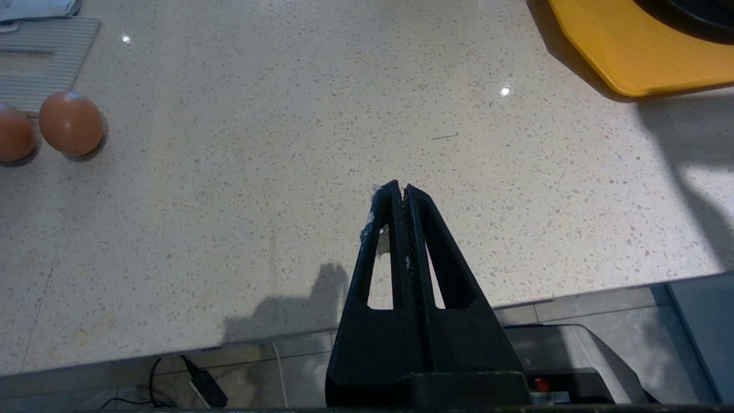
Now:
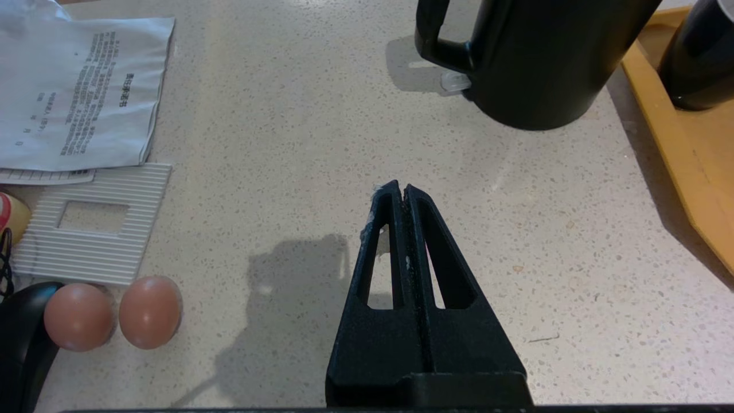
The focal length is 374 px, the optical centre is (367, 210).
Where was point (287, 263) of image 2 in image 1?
[211, 91]
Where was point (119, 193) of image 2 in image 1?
[46, 40]
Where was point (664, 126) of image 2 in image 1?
out of view
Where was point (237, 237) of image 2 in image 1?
[164, 73]
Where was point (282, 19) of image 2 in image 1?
out of view
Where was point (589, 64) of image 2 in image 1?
out of view
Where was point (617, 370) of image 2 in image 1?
[507, 159]
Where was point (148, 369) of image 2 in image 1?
[70, 182]
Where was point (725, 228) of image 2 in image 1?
[592, 42]
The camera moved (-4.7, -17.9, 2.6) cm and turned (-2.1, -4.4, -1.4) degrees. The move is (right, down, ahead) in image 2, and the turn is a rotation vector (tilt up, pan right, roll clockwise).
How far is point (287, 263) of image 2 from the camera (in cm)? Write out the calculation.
Match in image 1: (211, 91)
Lens distortion: small
With the camera's turn undone = (211, 91) rotated by (2.1, 4.4, 1.4) degrees = (245, 76)
Shift in y = 76 - 263 = -187 px
Pixels from centre = 76 - 210 = -134 px
Depth = (focal length · move down - pixels from centre · move ahead) / shift = (374 · (-17.9) - (-134) · 2.6) / (-187) = (-6694.6 - (-348.4)) / (-187) = -6346.2 / (-187) = 33.9 cm
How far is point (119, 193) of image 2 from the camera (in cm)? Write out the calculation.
Match in image 1: (46, 40)
Lens distortion: small
With the camera's turn undone = (46, 40) rotated by (2.1, 4.4, 1.4) degrees = (92, 27)
Shift in y = 27 - 193 = -166 px
Pixels from centre = 27 - 210 = -183 px
Depth = (focal length · move down - pixels from centre · move ahead) / shift = (374 · (-17.9) - (-183) · 2.6) / (-166) = (-6694.6 - (-475.8)) / (-166) = -6218.8 / (-166) = 37.5 cm
